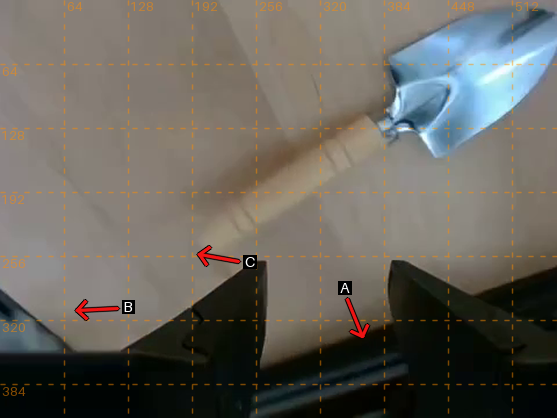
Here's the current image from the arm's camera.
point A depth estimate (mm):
234
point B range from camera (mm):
226
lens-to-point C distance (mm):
205
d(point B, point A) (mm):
174
